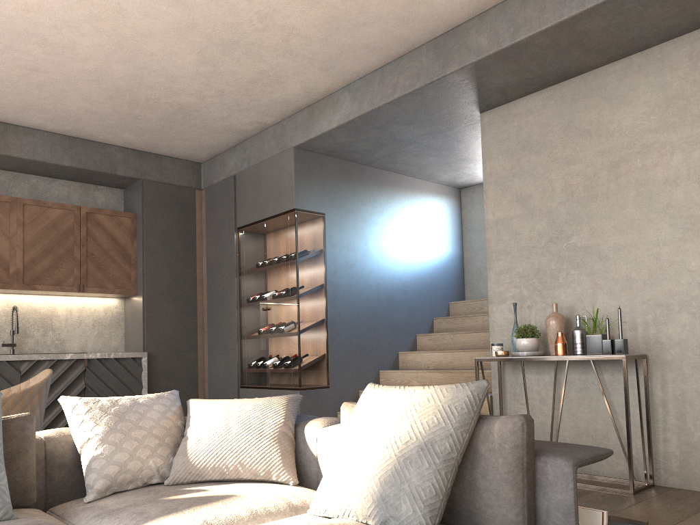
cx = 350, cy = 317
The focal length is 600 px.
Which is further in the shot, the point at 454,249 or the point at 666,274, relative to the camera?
the point at 454,249

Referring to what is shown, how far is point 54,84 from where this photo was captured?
4746mm

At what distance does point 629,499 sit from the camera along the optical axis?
11.3ft

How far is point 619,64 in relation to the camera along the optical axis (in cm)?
398

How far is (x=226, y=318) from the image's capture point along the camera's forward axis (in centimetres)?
625

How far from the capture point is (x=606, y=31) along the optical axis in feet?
11.8

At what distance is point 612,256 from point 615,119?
91 cm

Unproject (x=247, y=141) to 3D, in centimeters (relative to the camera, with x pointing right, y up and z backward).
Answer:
(-103, 177, -605)

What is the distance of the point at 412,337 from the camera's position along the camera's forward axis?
20.8 ft

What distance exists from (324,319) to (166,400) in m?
3.01

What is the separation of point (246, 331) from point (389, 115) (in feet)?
8.25

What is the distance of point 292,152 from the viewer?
546 centimetres

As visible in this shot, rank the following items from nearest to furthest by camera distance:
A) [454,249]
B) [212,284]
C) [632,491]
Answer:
[632,491]
[212,284]
[454,249]

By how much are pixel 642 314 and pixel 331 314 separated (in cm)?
271

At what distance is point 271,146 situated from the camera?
5716 mm

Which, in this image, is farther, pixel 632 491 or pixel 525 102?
pixel 525 102

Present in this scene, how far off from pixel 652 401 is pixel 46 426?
493 centimetres

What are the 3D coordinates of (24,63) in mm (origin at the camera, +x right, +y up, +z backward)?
(-2378, 1854, -4407)

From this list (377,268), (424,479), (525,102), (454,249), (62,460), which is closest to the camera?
(424,479)

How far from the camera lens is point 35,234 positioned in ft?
18.7

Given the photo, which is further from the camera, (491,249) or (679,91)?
(491,249)

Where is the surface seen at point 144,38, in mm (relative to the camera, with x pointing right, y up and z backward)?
(-1398, 1900, -4109)

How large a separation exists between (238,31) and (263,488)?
3155 mm
